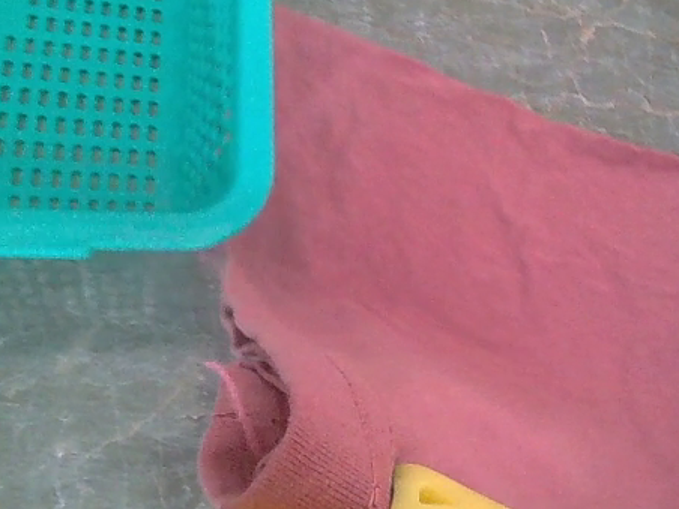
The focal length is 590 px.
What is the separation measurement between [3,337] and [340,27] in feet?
0.867

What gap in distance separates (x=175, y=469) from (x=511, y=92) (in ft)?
1.044

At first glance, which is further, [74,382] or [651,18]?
[651,18]

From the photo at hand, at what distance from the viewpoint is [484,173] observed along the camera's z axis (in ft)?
1.232

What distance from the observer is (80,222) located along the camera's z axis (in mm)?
203

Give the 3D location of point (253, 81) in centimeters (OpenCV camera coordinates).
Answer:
(-3.4, -6.8, 23.8)

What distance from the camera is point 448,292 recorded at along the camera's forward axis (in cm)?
34.4

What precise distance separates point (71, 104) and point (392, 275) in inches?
7.69

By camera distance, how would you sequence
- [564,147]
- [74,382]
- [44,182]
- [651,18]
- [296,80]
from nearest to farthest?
[74,382] < [44,182] < [296,80] < [564,147] < [651,18]

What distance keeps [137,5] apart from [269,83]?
160 millimetres

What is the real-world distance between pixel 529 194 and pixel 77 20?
285 millimetres

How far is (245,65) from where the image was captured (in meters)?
0.239

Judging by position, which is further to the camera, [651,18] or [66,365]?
[651,18]

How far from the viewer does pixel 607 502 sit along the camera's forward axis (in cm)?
32.5

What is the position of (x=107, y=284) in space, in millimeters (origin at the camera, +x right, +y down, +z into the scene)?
(-116, 15, 302)

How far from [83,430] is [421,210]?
0.216 metres

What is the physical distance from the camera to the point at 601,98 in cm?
42.8

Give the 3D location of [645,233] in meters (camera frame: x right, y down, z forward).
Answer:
(0.211, -0.015, 0.394)

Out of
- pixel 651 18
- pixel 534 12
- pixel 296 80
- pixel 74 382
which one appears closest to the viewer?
pixel 74 382

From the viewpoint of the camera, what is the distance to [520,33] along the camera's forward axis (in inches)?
16.82

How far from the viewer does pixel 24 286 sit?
0.293 m

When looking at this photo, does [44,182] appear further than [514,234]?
No

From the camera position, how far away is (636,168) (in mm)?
411
